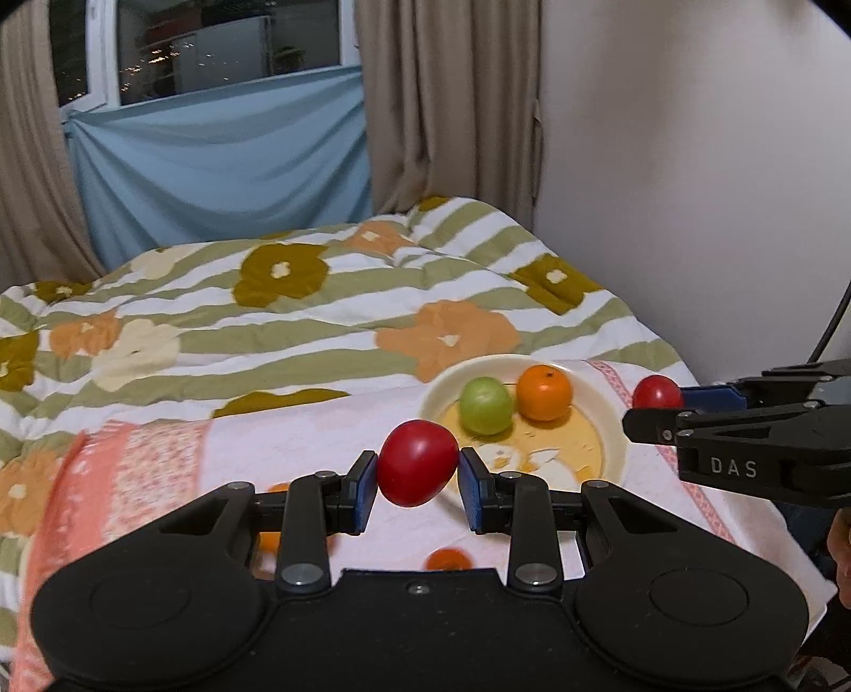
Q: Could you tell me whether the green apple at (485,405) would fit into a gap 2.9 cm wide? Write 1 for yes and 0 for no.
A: 0
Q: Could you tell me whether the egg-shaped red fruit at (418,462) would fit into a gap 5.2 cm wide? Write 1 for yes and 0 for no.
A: 1
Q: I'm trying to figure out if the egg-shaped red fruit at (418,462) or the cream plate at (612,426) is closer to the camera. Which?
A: the egg-shaped red fruit
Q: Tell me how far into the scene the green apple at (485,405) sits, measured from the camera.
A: 34.2 cm
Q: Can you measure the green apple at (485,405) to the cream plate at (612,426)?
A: 12.8 cm
